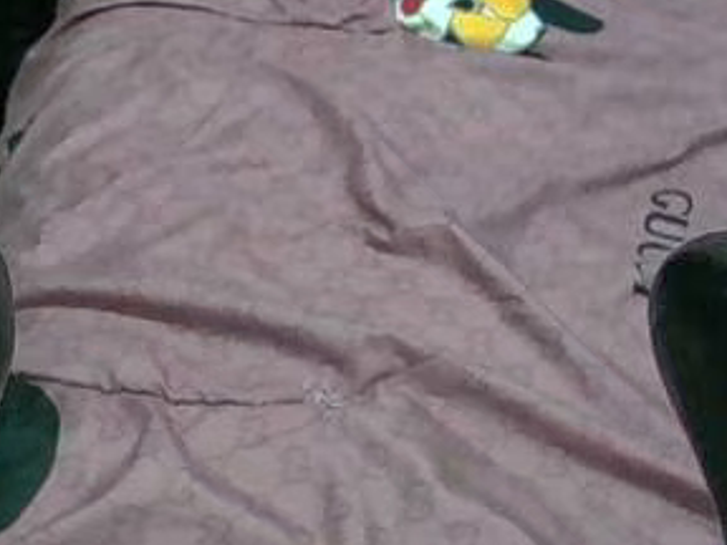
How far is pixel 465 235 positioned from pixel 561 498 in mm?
141

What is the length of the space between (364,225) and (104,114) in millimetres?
164

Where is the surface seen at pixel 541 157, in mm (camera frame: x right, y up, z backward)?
(98, 64, -577)

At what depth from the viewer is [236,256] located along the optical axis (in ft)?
1.592

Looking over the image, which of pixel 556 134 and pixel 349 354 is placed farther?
pixel 556 134

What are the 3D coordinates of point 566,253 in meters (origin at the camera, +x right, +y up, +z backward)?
(0.102, 0.010, -0.530)

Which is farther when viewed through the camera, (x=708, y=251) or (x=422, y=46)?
(x=422, y=46)

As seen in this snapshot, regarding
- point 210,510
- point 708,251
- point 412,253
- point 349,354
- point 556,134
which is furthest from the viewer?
point 556,134

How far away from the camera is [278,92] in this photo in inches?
22.96

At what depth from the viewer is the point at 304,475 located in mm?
413

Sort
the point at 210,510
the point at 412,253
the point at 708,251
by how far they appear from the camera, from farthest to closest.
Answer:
1. the point at 412,253
2. the point at 210,510
3. the point at 708,251

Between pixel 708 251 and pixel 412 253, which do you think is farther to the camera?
pixel 412 253

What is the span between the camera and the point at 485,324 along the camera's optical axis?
483 millimetres

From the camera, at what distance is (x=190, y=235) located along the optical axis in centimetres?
49.1

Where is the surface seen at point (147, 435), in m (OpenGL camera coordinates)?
(-0.088, -0.066, -0.414)

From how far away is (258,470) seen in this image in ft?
1.354

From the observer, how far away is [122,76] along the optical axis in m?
0.582

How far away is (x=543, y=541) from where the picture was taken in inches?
16.20

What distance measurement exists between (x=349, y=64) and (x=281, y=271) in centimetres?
18.4

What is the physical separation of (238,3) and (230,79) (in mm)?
87

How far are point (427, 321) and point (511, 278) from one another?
5.0cm

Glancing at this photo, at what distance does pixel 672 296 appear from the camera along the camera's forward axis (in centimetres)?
10.3

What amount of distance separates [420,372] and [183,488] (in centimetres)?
11.6
